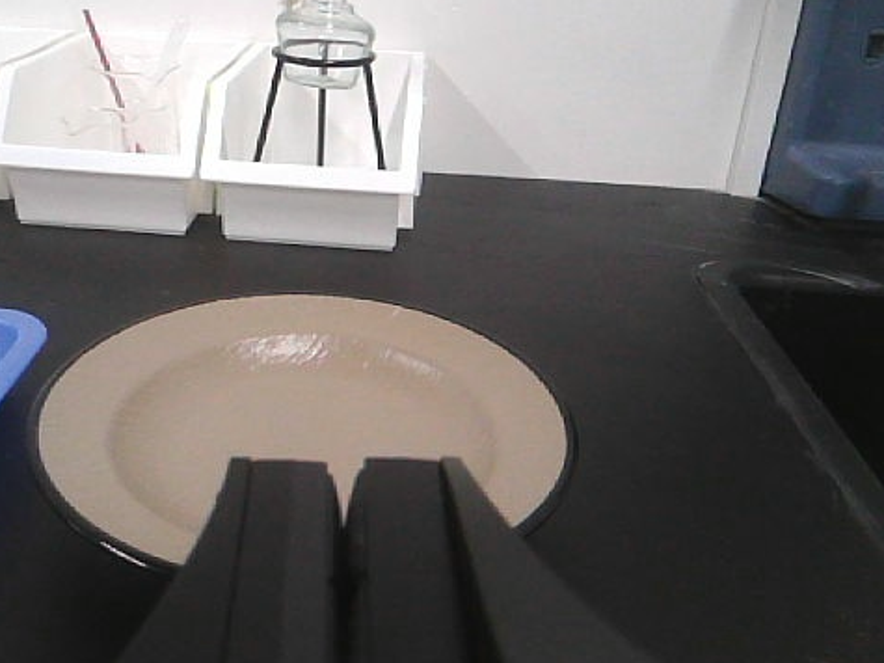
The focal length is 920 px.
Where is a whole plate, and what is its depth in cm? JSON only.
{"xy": [302, 406], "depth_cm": 43.4}
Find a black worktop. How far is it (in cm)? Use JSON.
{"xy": [628, 295], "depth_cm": 63.0}
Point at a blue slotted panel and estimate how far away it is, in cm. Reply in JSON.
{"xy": [870, 34], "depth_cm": 76.4}
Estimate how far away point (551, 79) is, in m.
0.827
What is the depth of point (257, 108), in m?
0.746
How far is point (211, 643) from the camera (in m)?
0.081
